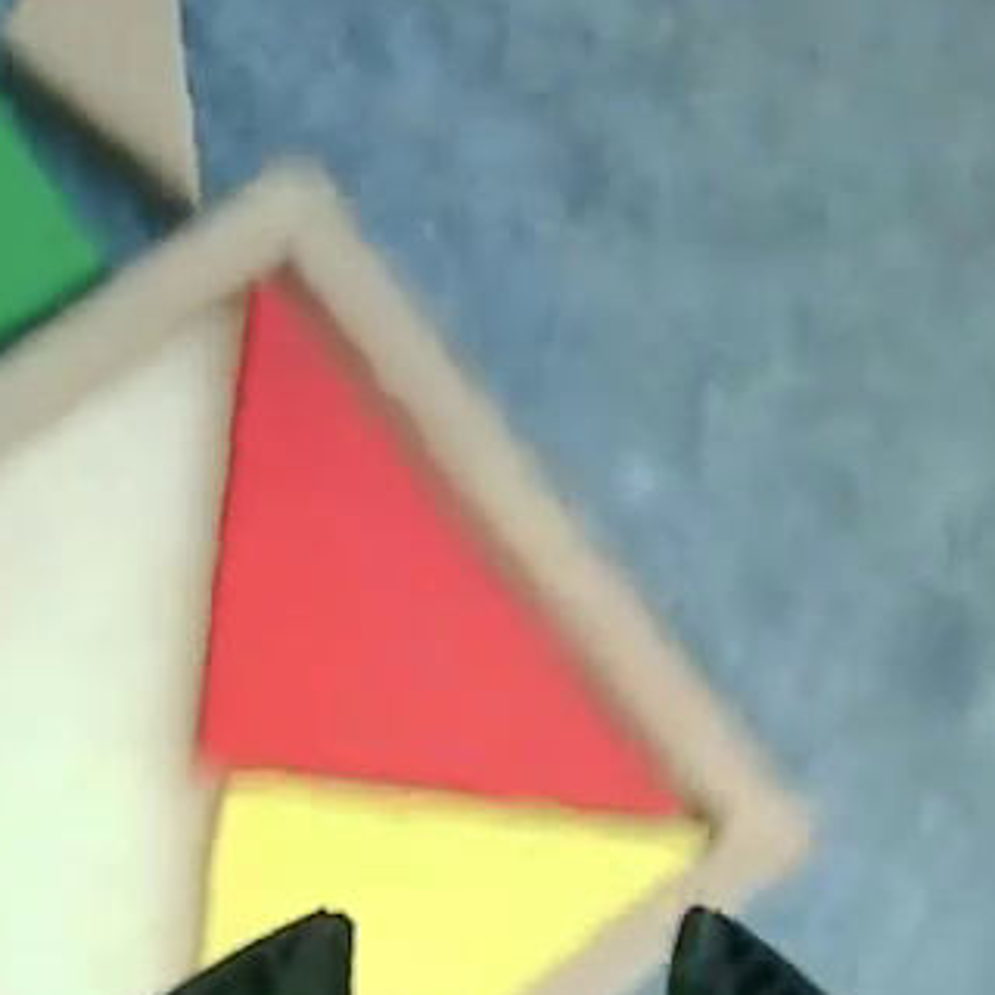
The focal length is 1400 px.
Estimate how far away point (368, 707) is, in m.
0.189
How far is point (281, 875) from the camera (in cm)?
18.7
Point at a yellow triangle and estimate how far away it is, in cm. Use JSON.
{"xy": [467, 893], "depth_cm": 19.2}
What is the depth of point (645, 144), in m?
0.205
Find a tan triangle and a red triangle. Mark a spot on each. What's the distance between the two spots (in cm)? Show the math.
Tan triangle: at (94, 29), depth: about 18.2 cm
Red triangle: at (380, 657), depth: about 18.9 cm
Difference across the image: about 8.9 cm
Depth difference = 18.9 - 18.2 = 0.7 cm
Distance = sqrt(difference across the image^2 + depth difference^2) = sqrt(8.9^2 + 0.7^2) = 8.9 cm
